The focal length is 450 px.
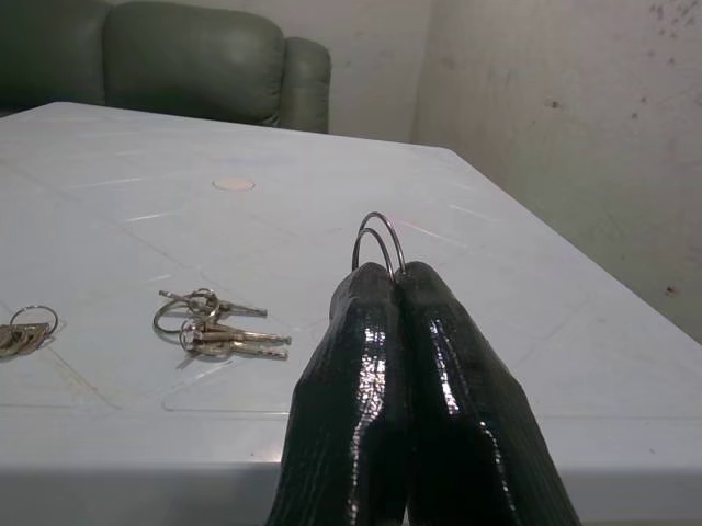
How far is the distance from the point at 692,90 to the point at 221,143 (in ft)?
2.200

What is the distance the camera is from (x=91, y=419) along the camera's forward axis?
20.7cm

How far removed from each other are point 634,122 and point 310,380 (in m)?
0.761

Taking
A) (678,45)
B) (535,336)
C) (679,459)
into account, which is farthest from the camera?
(678,45)

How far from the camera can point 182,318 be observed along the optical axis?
0.280 metres

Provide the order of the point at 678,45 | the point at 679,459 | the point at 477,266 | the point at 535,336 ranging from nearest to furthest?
the point at 679,459 < the point at 535,336 < the point at 477,266 < the point at 678,45

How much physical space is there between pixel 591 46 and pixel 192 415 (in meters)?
0.867

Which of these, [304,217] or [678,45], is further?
[678,45]

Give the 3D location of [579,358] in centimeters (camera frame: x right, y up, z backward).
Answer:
(15.4, -7.0, -29.4)

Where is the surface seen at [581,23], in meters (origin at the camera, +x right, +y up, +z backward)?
(0.419, 0.415, -0.794)

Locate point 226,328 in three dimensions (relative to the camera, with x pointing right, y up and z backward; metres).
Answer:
(-0.076, -0.045, -0.274)

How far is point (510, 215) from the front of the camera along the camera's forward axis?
54.5cm

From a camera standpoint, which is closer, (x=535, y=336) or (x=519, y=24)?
(x=535, y=336)

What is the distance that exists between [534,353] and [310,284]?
165 mm

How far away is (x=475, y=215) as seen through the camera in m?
0.529

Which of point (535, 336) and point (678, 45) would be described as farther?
point (678, 45)

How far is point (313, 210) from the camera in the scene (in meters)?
0.479

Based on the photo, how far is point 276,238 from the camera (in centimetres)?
40.7

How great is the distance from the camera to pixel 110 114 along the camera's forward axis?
32.67 inches

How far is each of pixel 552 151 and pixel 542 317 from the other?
1.996 feet

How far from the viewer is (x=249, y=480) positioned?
0.194m

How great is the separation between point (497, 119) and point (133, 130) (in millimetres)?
783

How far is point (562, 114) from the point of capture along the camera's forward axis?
2.698ft
